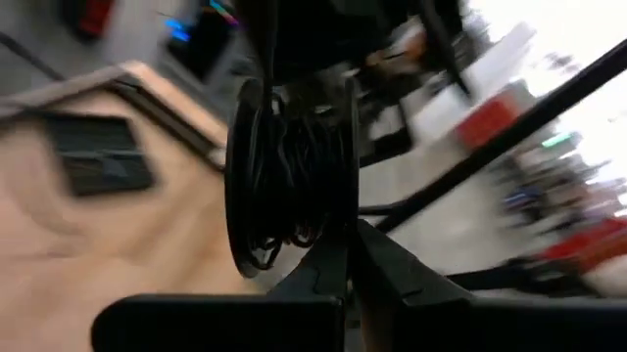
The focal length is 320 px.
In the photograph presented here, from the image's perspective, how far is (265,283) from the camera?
657 millimetres

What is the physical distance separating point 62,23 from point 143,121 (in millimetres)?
1801

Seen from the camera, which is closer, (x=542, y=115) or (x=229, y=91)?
(x=542, y=115)

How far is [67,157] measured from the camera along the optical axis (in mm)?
556

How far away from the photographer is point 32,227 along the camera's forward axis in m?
0.469

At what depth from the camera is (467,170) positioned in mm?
670

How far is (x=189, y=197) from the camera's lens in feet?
2.300

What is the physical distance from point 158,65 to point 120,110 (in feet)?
6.024

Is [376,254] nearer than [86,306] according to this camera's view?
Yes

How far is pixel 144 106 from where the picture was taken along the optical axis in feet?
2.499

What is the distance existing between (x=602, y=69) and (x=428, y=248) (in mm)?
2980

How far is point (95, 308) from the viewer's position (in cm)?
45.8

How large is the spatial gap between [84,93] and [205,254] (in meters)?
0.442

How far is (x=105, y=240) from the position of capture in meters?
0.526

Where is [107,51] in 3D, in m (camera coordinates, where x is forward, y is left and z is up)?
(2.023, 1.342, 0.822)

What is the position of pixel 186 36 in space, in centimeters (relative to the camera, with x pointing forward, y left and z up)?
(236.5, 96.7, 106.8)

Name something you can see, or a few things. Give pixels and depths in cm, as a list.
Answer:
- spool (284, 176): 10.5 cm
